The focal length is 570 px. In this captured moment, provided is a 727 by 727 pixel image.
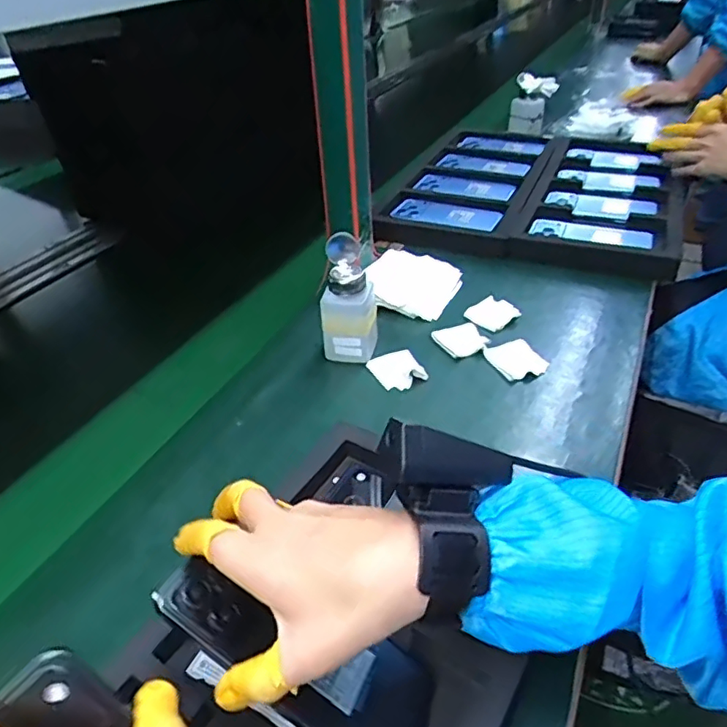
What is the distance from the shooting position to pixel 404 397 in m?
0.582

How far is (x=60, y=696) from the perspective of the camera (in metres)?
0.254

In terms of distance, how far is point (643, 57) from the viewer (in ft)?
4.826

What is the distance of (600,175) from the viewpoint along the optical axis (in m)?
0.934

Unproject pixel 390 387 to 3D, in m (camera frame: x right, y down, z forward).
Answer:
(0.028, 0.025, 0.595)

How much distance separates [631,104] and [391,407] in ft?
3.467

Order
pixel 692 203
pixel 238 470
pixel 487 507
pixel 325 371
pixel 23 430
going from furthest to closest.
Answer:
1. pixel 692 203
2. pixel 23 430
3. pixel 325 371
4. pixel 238 470
5. pixel 487 507

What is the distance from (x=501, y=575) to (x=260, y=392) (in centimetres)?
38.3

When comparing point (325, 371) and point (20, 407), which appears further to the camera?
point (20, 407)

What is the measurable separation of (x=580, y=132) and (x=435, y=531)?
1072 mm

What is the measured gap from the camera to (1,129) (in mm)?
1305

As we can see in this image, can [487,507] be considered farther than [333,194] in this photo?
No

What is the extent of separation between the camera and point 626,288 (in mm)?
714

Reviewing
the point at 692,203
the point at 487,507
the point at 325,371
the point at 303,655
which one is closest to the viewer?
the point at 303,655

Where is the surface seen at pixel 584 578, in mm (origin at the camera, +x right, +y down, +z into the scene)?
(107, 104, 276)

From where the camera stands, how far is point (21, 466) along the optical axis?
1155 mm

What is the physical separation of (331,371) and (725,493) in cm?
38.9

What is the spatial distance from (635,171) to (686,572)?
78.4 centimetres

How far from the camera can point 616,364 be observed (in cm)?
60.0

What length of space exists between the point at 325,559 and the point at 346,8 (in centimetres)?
51.4

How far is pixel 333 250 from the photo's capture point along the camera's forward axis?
22.51 inches

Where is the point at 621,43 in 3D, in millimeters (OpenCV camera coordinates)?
(737, -914, 1635)
